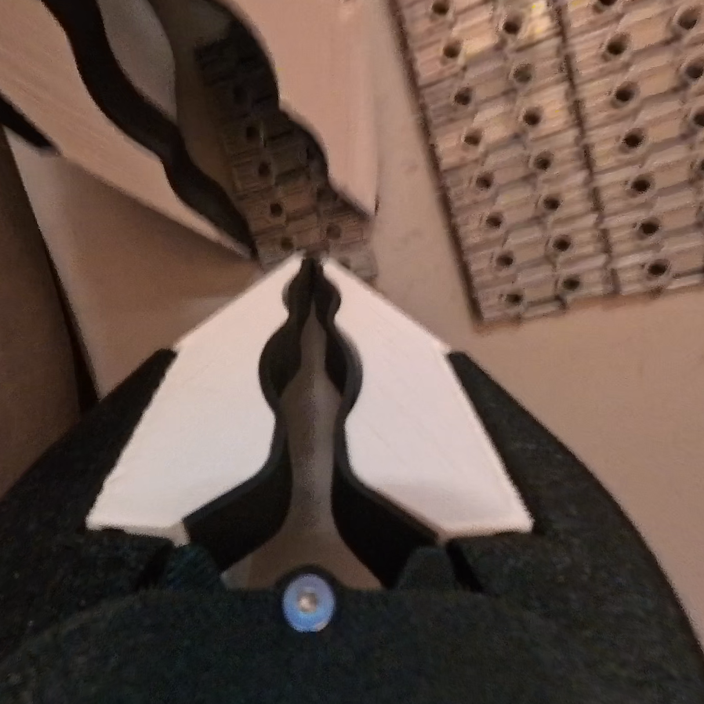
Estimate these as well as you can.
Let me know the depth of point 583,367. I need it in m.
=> about 0.158 m
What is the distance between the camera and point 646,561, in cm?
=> about 6.6 cm
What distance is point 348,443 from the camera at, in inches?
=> about 3.1 in
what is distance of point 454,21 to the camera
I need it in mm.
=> about 123 mm
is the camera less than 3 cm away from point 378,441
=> no
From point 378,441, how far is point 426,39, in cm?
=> about 11.4 cm
